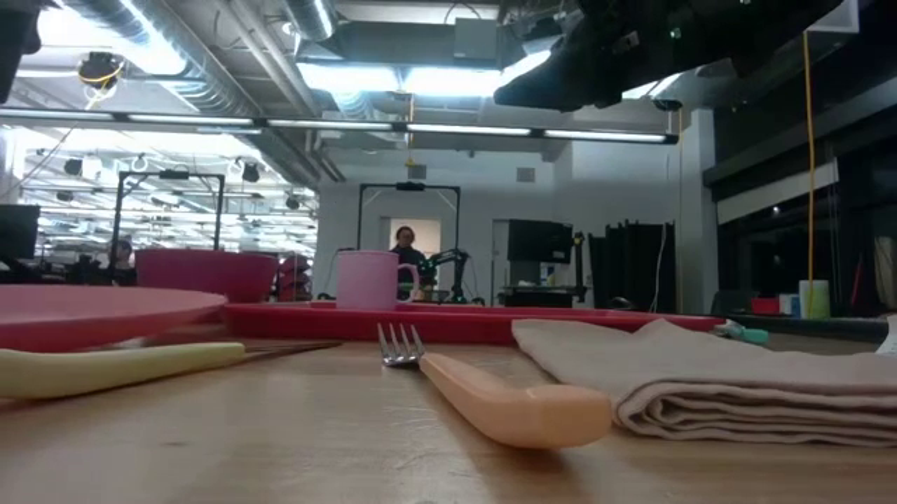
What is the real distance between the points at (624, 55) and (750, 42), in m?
0.12
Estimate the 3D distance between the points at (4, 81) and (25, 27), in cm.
1.8
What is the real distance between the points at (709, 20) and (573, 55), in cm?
10.4
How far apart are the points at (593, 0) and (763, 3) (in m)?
0.14
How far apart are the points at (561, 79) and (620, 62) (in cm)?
4.4
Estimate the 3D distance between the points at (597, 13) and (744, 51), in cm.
12.2
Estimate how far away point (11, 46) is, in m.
0.14
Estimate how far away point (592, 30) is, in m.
0.38
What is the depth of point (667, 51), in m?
0.28
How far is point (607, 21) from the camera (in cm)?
34.7
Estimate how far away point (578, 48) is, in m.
0.34
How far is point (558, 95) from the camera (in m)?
0.35
